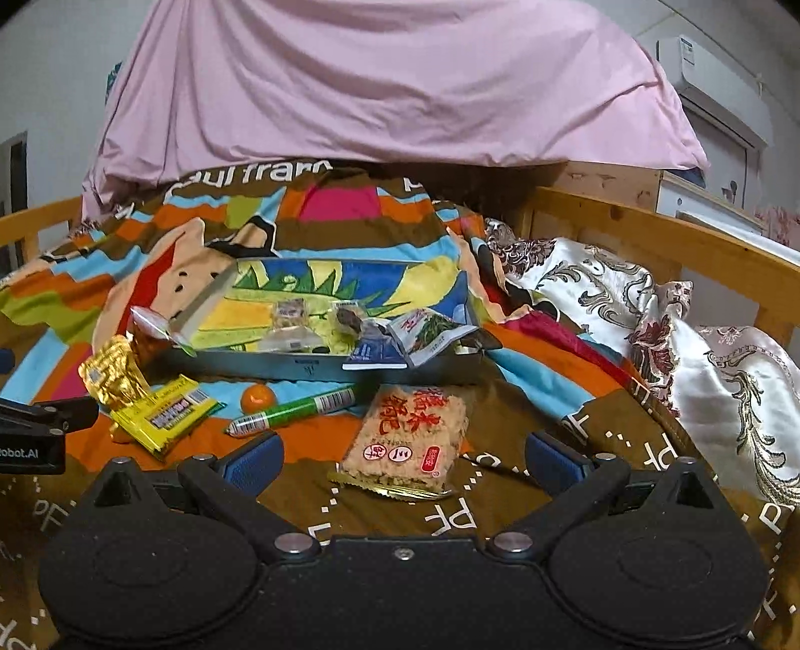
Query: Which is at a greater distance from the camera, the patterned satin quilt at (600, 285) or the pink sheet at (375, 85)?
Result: pink sheet
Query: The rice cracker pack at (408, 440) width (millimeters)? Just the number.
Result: 76
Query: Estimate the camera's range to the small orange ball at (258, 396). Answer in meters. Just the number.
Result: 0.314
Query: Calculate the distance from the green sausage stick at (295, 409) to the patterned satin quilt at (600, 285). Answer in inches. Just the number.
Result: 14.9
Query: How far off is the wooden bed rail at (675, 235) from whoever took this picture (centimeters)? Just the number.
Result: 36.6
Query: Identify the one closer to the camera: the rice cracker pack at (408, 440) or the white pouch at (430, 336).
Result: rice cracker pack
